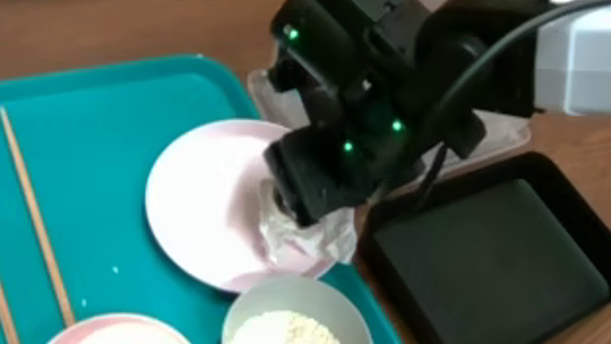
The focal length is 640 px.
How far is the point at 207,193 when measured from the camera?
0.60 metres

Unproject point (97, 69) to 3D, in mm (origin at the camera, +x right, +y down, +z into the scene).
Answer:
(-200, -98, 639)

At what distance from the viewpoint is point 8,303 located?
0.49 m

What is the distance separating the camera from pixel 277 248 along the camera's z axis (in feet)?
1.81

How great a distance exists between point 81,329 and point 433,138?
0.27 metres

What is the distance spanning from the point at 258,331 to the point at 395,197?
0.19 meters

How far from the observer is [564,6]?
0.976 ft

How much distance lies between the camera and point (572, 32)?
29.6cm

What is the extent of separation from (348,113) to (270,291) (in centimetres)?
20.0

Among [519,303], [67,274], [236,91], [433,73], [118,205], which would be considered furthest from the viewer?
[236,91]

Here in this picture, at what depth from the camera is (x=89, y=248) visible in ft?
1.76

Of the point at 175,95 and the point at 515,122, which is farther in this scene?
the point at 515,122

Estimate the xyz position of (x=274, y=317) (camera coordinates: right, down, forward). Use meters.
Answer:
(-0.026, 0.123, 0.537)

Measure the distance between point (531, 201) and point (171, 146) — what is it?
0.40m

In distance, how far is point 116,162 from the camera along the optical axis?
0.60m

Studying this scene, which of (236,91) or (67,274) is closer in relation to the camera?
(67,274)

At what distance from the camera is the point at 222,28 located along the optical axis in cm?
75.8

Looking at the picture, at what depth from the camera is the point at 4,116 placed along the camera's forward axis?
59.3 cm

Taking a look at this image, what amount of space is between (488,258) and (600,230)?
13.5 centimetres

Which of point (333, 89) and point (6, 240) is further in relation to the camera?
point (6, 240)

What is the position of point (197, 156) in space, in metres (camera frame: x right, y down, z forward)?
(-0.102, -0.014, 0.620)

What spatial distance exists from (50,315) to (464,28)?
370 mm

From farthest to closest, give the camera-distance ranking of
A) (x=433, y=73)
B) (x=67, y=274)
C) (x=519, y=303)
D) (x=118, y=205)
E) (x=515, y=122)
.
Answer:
1. (x=515, y=122)
2. (x=519, y=303)
3. (x=118, y=205)
4. (x=67, y=274)
5. (x=433, y=73)
